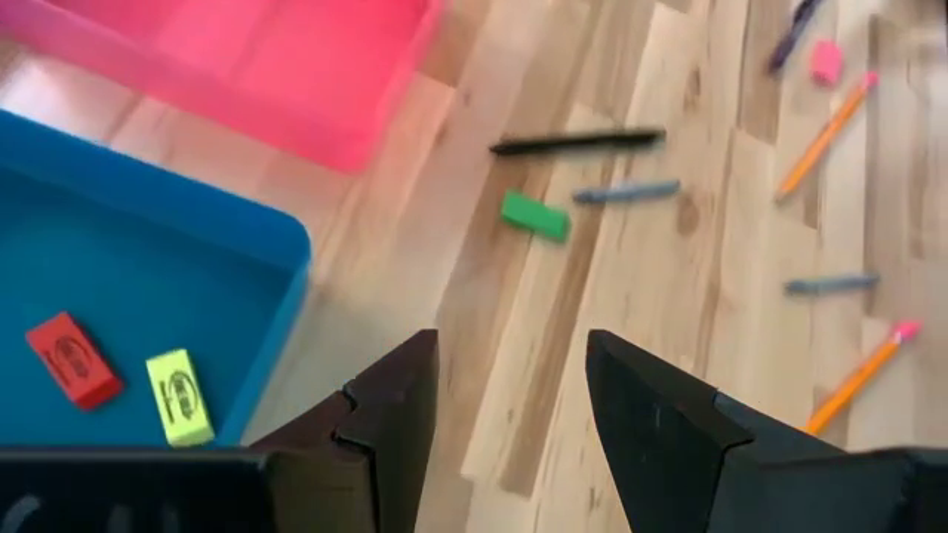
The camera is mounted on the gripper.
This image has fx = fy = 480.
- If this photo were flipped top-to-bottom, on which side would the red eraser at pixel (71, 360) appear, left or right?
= left
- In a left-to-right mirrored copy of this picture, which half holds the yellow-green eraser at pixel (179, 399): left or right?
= right
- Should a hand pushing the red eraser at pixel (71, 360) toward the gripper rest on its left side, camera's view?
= yes
